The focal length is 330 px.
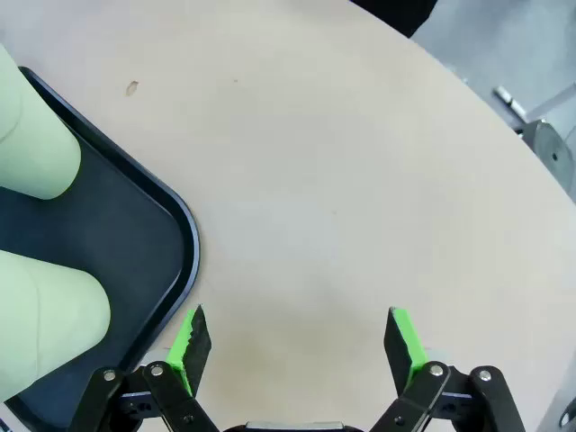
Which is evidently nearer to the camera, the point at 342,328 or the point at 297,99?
the point at 342,328

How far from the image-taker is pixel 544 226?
293mm

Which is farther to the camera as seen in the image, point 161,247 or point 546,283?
point 546,283

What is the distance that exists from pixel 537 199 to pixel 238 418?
38.1 centimetres

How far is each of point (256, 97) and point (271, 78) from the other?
0.03 metres

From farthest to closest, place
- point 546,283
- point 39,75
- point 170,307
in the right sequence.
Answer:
point 546,283 > point 39,75 > point 170,307

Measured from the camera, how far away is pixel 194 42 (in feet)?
0.90

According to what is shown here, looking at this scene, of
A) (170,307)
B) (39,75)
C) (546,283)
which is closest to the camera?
(170,307)

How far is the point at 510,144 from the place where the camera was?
302 mm

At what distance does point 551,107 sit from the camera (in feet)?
4.02

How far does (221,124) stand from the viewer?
263 millimetres

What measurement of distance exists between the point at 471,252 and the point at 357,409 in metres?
0.18

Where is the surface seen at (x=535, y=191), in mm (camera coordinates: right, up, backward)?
(285, 39, -298)

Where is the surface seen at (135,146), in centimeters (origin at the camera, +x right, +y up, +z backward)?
(-13.1, 6.8, -25.1)

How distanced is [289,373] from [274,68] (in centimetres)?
26.5

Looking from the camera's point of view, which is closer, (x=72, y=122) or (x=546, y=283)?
(x=72, y=122)

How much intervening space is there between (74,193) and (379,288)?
0.27 metres

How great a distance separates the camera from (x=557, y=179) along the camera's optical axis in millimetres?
878

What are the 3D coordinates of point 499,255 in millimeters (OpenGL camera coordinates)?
(212, -30, -278)

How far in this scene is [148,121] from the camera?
256 millimetres

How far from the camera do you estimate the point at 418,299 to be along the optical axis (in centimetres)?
26.1

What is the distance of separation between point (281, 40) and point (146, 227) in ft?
0.71

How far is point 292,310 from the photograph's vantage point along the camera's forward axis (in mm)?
247
